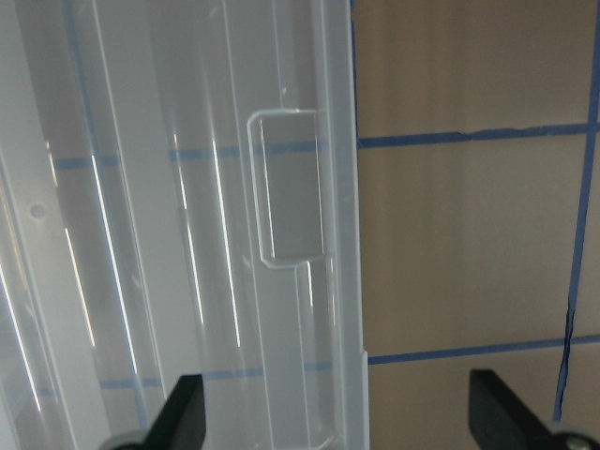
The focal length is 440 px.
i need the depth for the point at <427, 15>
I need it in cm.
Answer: 39cm
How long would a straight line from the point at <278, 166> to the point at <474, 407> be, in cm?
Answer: 31cm
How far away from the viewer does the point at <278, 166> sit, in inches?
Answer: 16in
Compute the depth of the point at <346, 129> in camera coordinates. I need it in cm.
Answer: 22cm
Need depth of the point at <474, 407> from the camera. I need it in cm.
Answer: 14cm
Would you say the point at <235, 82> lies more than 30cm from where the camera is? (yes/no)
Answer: yes
